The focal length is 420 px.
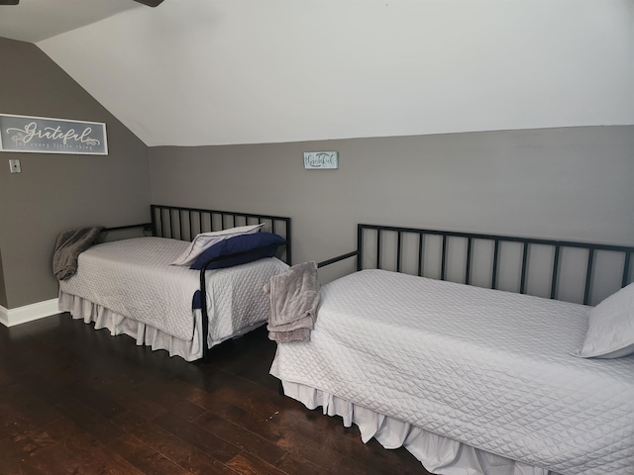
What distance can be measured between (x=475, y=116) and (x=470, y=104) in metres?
0.09

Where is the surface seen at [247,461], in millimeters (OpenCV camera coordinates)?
(-303, 973, 1829)

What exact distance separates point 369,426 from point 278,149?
2095mm

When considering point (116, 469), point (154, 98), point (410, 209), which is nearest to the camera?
point (116, 469)

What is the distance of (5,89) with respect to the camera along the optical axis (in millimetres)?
3219

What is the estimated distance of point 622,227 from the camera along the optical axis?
81.5 inches

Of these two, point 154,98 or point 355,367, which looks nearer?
point 355,367

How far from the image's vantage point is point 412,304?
214cm

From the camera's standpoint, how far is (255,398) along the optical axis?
2.31 metres

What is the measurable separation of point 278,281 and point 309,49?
1301 millimetres

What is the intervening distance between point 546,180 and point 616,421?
1.25 m

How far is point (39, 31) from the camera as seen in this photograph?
3.04m

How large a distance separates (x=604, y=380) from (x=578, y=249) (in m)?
0.96

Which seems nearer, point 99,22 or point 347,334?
point 347,334

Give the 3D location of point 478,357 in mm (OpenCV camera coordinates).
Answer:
(640, 475, 1665)

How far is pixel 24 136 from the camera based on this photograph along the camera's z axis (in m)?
3.32

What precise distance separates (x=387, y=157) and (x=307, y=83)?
69cm

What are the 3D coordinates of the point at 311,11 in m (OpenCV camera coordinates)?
(-0.03, -1.14, 2.12)

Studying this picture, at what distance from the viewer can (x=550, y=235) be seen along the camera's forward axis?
227 cm

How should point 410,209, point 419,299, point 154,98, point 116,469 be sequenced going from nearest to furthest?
point 116,469 < point 419,299 < point 410,209 < point 154,98

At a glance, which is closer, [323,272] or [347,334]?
[347,334]

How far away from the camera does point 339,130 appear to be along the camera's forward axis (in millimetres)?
2871

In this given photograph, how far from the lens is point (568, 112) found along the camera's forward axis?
2080 mm
